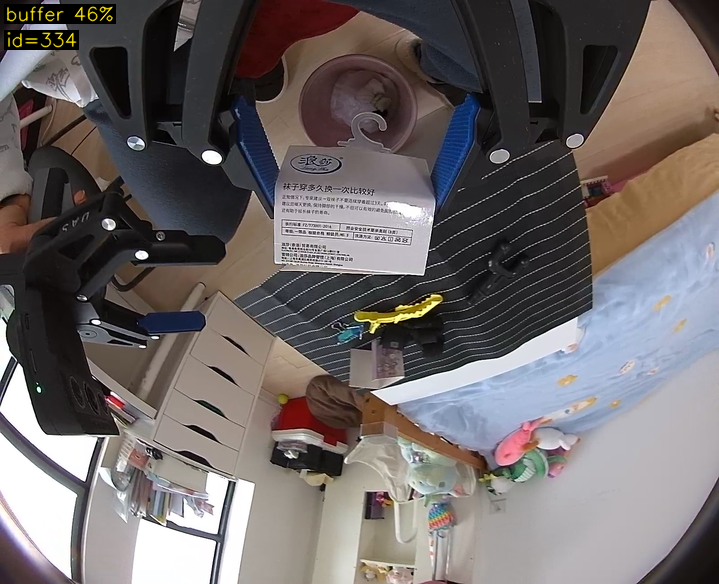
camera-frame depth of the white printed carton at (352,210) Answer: I'd estimate 104 millimetres.
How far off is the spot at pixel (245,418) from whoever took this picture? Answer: I'd say 906 millimetres.
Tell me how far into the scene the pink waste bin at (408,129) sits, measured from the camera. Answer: I'd estimate 436 millimetres.
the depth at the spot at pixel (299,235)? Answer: The camera is 107 millimetres from the spot at pixel (299,235).
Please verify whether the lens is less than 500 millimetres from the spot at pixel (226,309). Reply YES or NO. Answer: NO.
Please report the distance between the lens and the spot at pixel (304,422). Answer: It's 1458 millimetres away.
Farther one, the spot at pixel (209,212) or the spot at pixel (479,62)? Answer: The spot at pixel (209,212), I'd say.
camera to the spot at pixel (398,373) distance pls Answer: Looks like 328 millimetres.
